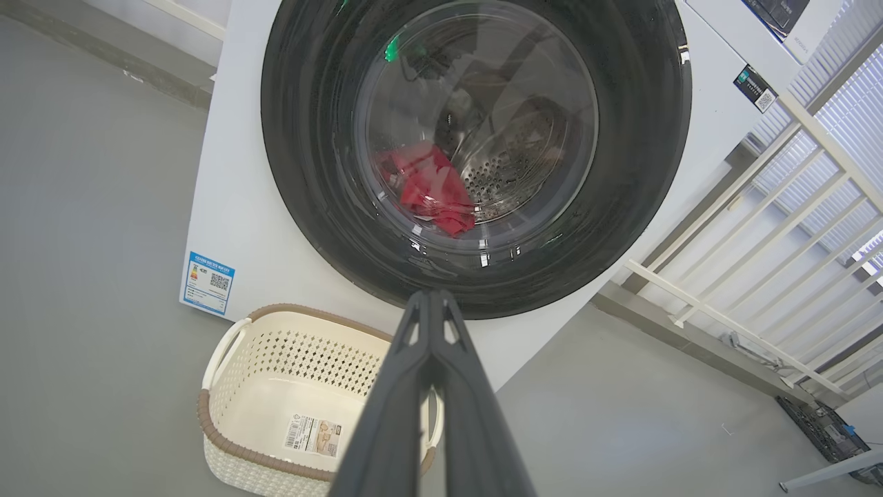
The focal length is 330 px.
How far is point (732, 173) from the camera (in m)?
1.075
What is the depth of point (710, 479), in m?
0.844
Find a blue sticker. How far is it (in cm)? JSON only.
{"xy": [210, 275], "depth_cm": 46.0}
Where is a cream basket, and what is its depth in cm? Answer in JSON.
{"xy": [295, 361], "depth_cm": 50.0}
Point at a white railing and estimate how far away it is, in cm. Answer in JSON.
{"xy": [801, 323], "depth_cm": 131.1}
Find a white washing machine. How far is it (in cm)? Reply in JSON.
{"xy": [516, 87], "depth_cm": 39.4}
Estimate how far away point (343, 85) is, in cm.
35.3
